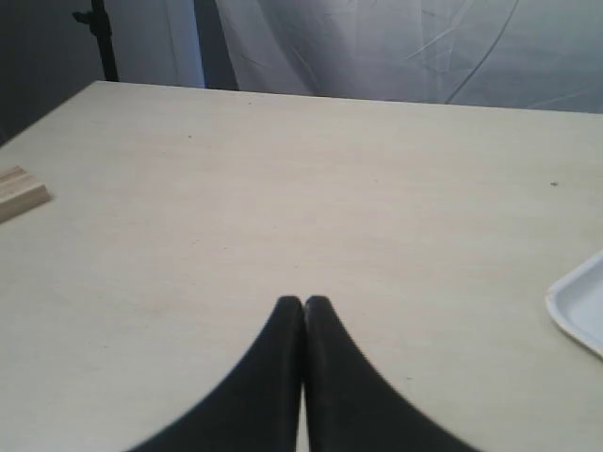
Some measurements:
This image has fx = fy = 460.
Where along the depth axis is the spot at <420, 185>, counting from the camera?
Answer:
48 centimetres
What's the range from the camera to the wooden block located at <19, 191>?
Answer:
42 centimetres
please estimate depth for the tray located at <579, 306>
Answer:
34 centimetres
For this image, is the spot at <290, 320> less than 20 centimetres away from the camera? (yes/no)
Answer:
yes
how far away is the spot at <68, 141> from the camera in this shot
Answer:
54 centimetres
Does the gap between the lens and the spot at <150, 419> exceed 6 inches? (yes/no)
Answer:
yes
